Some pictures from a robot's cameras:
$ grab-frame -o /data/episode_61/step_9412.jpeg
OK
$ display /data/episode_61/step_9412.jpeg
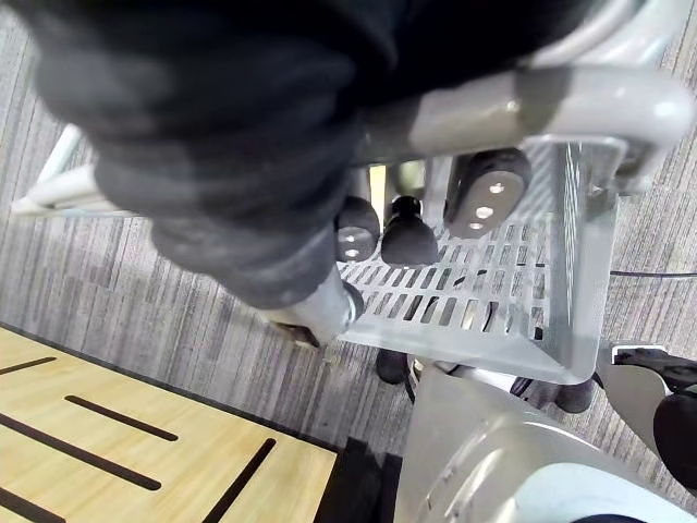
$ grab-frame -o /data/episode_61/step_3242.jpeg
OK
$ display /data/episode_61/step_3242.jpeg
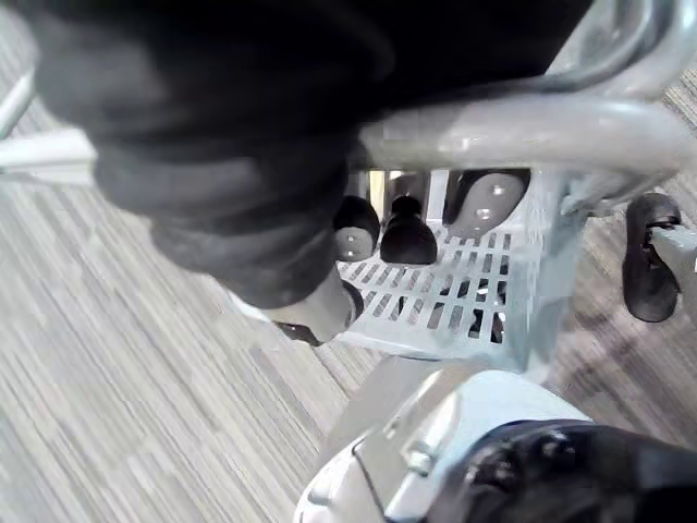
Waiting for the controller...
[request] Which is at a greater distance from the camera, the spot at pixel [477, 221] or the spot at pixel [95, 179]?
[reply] the spot at pixel [477, 221]
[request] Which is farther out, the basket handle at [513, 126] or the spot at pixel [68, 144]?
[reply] the spot at pixel [68, 144]
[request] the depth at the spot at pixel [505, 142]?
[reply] 6.1 cm
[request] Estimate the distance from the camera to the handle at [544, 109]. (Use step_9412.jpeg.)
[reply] 5.6 cm
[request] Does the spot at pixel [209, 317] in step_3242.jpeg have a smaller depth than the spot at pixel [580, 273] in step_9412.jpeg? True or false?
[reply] false
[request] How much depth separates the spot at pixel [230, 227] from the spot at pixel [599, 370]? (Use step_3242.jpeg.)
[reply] 44.3 cm
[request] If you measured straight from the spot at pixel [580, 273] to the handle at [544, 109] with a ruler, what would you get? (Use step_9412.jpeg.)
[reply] 14.9 cm
